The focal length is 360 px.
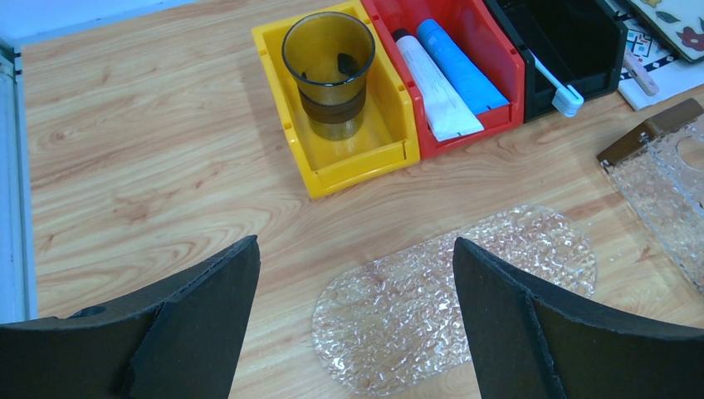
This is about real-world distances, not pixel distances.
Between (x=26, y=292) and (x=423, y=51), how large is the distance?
517mm

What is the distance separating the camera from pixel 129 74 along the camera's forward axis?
44.1cm

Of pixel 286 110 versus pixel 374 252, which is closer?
pixel 286 110

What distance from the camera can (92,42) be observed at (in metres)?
0.457

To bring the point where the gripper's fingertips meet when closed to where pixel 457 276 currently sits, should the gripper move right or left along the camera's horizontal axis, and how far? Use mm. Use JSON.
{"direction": "right", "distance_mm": 41}

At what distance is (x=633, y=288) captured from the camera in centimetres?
35.4

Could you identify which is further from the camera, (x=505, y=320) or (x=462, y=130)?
(x=462, y=130)

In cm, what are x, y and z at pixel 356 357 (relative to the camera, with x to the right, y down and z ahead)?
(-0.2, 14.4, 33.5)

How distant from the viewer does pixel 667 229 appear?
374 mm

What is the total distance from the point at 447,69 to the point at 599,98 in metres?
0.196

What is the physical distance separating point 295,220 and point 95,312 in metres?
0.306

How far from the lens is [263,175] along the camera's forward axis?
0.396m

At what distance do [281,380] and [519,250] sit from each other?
264 mm

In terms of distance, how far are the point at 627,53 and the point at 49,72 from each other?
0.715 meters

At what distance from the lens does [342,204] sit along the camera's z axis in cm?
38.5

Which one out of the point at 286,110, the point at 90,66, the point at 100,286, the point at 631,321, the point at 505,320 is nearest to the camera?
the point at 631,321

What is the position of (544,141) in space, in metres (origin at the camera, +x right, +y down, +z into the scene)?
(0.213, -0.070, 0.409)

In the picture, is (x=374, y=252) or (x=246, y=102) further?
(x=246, y=102)

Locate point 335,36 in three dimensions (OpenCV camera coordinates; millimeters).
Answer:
(-22, -163, 351)

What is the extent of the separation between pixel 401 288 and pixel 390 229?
0.203 ft

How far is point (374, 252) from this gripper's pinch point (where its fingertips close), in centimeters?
22.2

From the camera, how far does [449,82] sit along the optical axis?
0.396m

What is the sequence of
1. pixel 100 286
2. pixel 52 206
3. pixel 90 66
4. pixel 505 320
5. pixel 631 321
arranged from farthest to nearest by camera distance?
pixel 90 66, pixel 52 206, pixel 100 286, pixel 505 320, pixel 631 321

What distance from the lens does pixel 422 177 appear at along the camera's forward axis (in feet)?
1.296

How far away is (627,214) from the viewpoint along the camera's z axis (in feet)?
1.246

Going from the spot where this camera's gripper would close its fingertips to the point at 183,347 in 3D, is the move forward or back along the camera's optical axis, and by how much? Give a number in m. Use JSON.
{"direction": "back", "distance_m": 0.065}

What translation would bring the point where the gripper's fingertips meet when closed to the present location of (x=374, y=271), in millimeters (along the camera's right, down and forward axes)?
(18, 51, 212)
